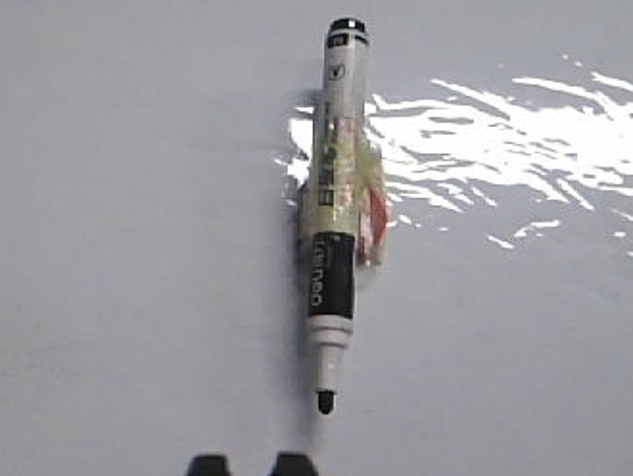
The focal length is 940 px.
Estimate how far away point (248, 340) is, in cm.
31.6
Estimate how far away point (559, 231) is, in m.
0.337
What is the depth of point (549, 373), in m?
0.317
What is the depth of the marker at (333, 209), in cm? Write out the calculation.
Physical size ≈ 13.5 cm
Endpoints: (322, 411), (344, 18)
Size in the image = √((344 − 322)² + (411 − 18)²) = 394 px
Distance = focal length × physical size / size in the image = 940 × 13.5 / 394 = 32.2 cm
